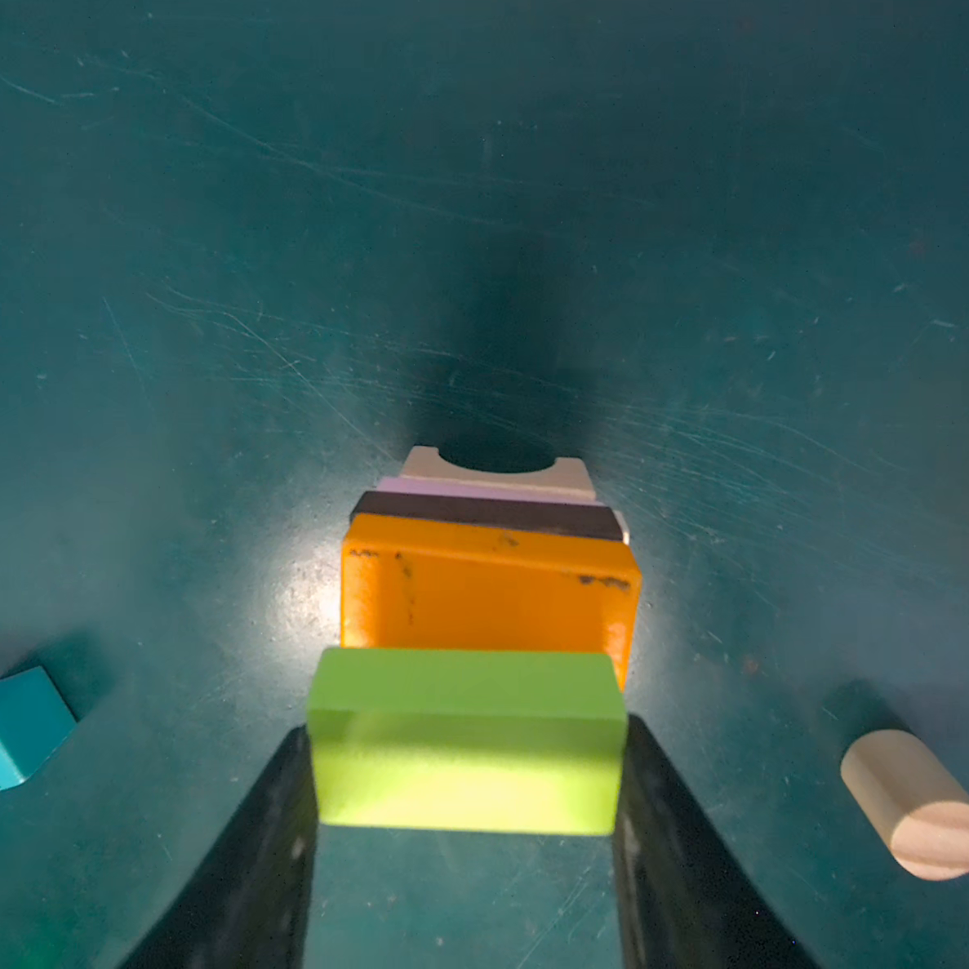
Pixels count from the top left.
Under the rule 'ignore the smooth tan cylinder @ column 931, row 824 unless it is the nearer of it and the orange brick @ column 442, row 586 to the lens', is the smooth tan cylinder @ column 931, row 824 ignored?
Answer:
yes
If the smooth tan cylinder @ column 931, row 824 tows the orange brick @ column 442, row 586 behind it, which way is the pair heading in the image, right or left?
Answer:
right
Which way could the orange brick @ column 442, row 586 slide in the image and risk hitting the smooth tan cylinder @ column 931, row 824, right or left?
Answer:
right
If an ultrasonic sensor beside the lens pinged both, which echo would return last: the orange brick @ column 442, row 586 or the smooth tan cylinder @ column 931, row 824?
Answer:
the smooth tan cylinder
